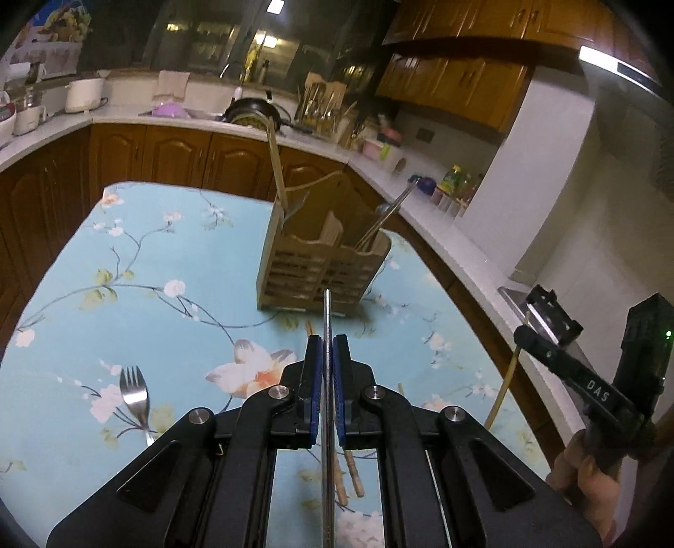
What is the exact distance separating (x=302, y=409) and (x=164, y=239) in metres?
0.40

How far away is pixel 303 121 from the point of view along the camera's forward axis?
1402 mm

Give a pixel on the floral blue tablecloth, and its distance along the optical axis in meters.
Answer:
[148,261], 0.317 meters

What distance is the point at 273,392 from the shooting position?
76 mm

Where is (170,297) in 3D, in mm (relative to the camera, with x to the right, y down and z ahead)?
(-196, 27, 290)

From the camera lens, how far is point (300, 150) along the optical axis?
1.20 m

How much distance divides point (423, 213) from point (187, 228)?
80.1cm

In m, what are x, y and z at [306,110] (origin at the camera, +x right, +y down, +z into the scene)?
(-0.107, -1.016, 1.357)

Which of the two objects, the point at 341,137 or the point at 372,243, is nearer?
the point at 372,243

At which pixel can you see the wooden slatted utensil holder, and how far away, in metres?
(320, 274), 0.324 metres

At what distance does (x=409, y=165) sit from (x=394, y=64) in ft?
2.61

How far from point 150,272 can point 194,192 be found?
0.936ft

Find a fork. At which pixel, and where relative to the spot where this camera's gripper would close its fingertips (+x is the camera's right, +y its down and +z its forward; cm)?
(137, 394), offset (-17.8, 7.8, 5.1)

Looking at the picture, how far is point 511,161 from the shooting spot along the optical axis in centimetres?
73.1

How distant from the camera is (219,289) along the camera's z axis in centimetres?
33.6

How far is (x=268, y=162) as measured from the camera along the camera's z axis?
3.920 ft

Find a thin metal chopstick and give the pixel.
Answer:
[327,312]

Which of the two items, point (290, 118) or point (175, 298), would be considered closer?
point (175, 298)

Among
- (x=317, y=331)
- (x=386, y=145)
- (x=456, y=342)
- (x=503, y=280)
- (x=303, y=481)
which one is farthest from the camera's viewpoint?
(x=386, y=145)

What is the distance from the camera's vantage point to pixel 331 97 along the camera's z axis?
1.33 m

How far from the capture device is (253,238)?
1.515 feet
